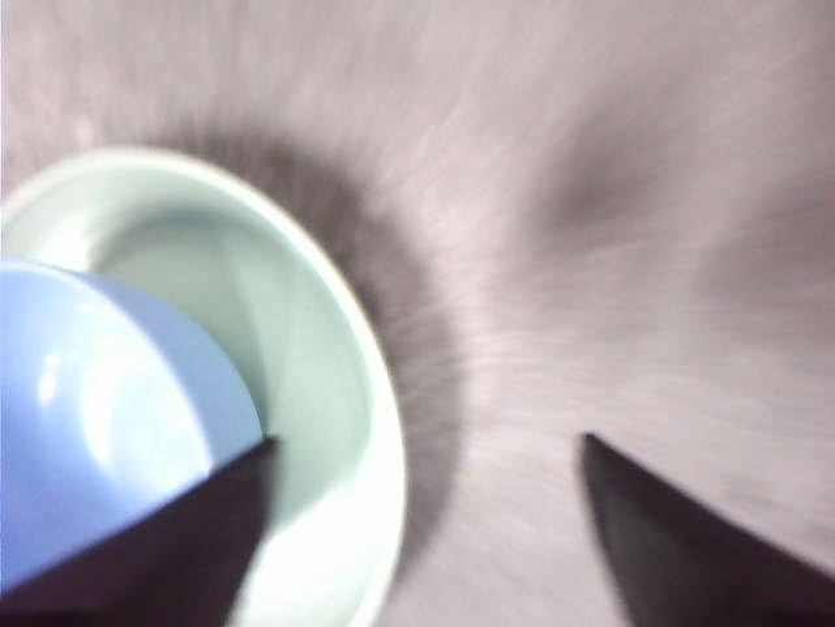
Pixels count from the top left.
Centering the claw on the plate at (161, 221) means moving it 9.9 centimeters left and 2.4 centimeters up.
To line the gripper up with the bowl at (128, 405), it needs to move 11.2 centimeters left.
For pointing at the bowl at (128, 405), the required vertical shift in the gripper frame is down.
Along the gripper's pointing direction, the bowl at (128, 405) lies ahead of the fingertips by 8.9 centimeters.
